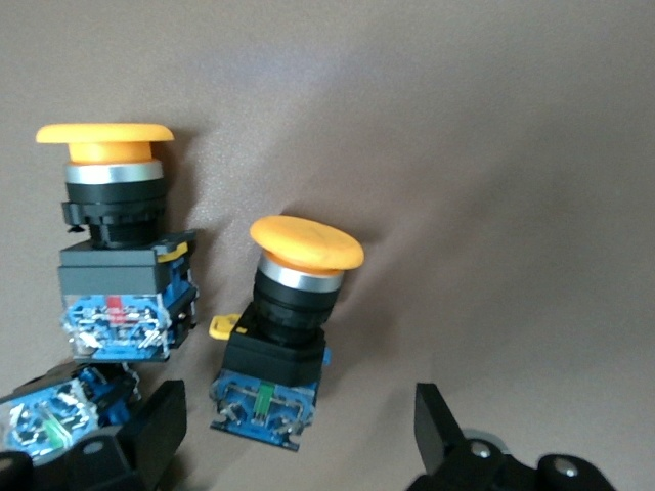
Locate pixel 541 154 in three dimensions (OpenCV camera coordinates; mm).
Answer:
(78, -34, 145)

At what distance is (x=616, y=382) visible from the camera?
15.9 cm

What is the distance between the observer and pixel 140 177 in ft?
0.411

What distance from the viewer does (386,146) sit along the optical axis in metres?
0.146

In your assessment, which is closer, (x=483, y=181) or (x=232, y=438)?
(x=483, y=181)

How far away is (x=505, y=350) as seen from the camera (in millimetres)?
159

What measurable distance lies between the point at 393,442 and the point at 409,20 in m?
0.166

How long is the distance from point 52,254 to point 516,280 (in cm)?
18.5

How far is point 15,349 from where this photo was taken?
16.7 cm

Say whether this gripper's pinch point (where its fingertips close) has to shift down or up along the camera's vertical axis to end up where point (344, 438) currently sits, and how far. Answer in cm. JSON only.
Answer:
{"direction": "down", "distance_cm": 2.2}

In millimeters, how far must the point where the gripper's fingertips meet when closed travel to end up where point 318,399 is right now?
8

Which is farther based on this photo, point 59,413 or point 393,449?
point 393,449

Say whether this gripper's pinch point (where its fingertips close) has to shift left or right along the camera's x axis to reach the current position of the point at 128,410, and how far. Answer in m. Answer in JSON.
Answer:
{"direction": "left", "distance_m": 0.070}

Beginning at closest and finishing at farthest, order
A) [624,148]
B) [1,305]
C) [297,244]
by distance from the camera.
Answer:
[297,244] < [624,148] < [1,305]

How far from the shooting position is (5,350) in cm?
16.7

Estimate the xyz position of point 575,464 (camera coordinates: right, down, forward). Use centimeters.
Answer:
(5.9, 5.3, 9.5)

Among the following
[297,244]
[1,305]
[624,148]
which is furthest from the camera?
[1,305]

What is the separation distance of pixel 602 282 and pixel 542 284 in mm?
23

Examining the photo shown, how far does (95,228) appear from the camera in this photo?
0.417 ft

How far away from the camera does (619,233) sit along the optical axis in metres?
0.149

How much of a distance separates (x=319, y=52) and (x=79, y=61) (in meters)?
0.089

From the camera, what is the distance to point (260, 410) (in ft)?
0.446

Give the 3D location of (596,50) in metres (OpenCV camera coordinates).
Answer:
(0.093, -0.069, 0.138)

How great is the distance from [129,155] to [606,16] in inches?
6.57

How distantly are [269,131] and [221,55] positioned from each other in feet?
0.104

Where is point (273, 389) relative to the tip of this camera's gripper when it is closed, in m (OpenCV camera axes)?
(-0.008, -0.012, -0.031)

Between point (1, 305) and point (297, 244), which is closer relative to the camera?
point (297, 244)
